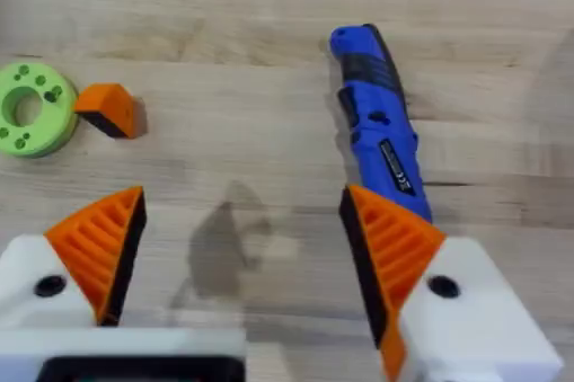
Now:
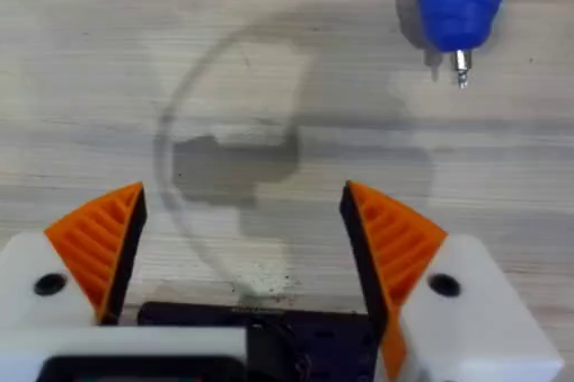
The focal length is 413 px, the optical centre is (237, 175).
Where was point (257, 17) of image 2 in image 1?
[252, 224]
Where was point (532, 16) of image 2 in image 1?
[461, 228]
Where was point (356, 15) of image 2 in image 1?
[328, 224]
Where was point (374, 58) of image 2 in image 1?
[345, 257]
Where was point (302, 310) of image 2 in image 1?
out of view
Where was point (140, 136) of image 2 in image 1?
[151, 318]
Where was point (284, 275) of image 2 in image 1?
out of view
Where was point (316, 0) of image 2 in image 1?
[297, 213]
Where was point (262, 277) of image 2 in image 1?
out of view
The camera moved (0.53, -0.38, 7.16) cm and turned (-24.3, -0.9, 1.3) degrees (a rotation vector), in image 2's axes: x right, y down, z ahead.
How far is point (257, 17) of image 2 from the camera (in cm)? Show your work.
In image 1: (252, 224)
Lens distortion: small
With the camera's turn undone = (252, 224) rotated by (24.3, 0.9, -1.3) degrees = (258, 44)
Parallax in y = 44 - 17 = 27 px
Pixels from centre = 44 - 175 = -131 px
Depth = (focal length × move down - pixels from centre × move ahead) / parallax = (413 × (-0.38) - (-131) × 7.16) / 27 = (-156.94 - (-937.96)) / 27 = 781.02 / 27 = 28.9 cm
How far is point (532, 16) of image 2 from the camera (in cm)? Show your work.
In image 1: (461, 228)
Lens distortion: small
With the camera's turn undone = (461, 228) rotated by (24.3, 0.9, -1.3) degrees = (478, 43)
Parallax in x = 478 - 532 = -54 px
Pixels from centre = 478 - 237 = 241 px
Depth = (focal length × move right - pixels from centre × move ahead) / parallax = (413 × 0.53 - 241 × 7.16) / (-54) = (218.89 - 1725.56) / (-54) = -1506.67 / (-54) = 27.9 cm
